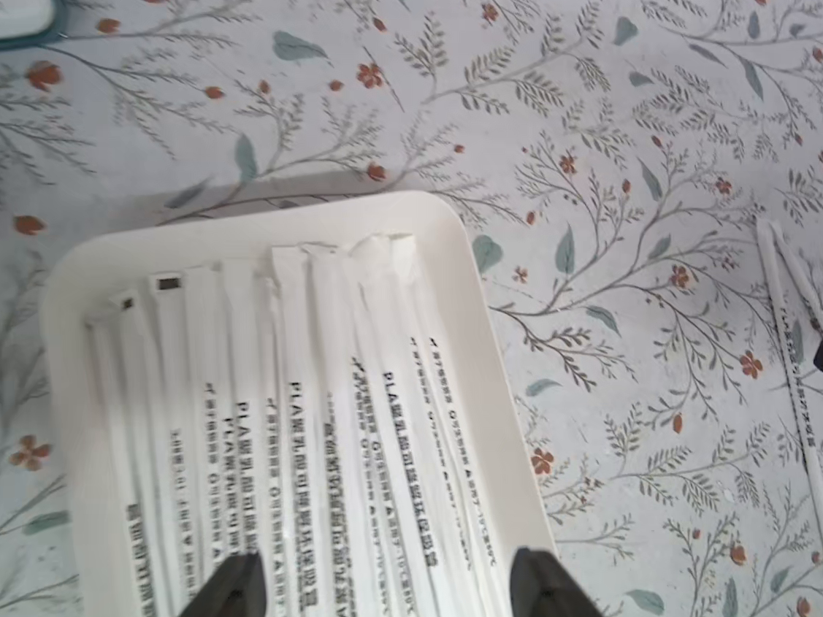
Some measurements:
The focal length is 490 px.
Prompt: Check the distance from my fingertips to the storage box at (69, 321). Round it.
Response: ~7 in

